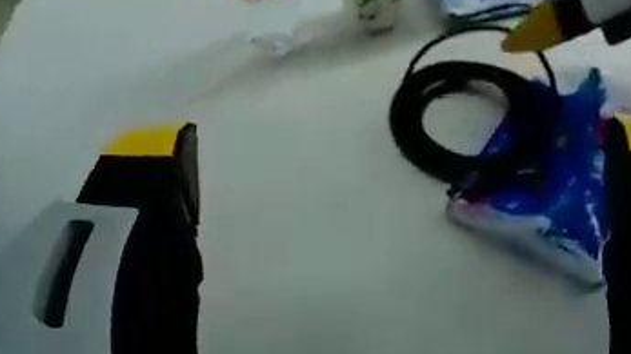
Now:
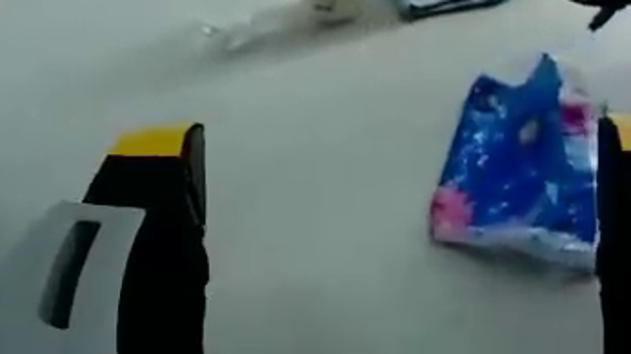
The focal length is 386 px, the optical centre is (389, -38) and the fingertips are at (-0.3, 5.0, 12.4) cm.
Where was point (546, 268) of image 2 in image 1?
[569, 273]
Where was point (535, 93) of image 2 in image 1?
[578, 105]
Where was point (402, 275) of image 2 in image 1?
[426, 277]
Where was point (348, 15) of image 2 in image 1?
[388, 24]
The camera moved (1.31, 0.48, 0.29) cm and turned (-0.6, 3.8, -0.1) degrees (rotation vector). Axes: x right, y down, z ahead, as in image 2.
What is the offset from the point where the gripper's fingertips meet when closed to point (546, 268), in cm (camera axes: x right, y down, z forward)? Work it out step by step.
Match in image 1: (569, 273)
Lens distortion: too large to triangulate
Estimated depth: about 14.7 cm
Right of the camera: about 8.5 cm
Down from the camera: about 16.6 cm
Offset = (right, down, depth) - fingertips = (8.5, 16.6, 14.7) - (-0.3, 5.0, 12.4) = (8.8, 11.6, 2.3) cm
If I closed now, would that point be between the fingertips? no
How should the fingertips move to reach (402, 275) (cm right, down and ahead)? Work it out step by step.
Match in image 1: (426, 277)
Lens distortion: too large to triangulate
Estimated depth: about 14.9 cm
Right of the camera: about 0.7 cm
Down from the camera: about 15.9 cm
Offset = (right, down, depth) - fingertips = (0.7, 15.9, 14.9) - (-0.3, 5.0, 12.4) = (1.0, 10.9, 2.5) cm
If I closed now, would that point be between the fingertips? no
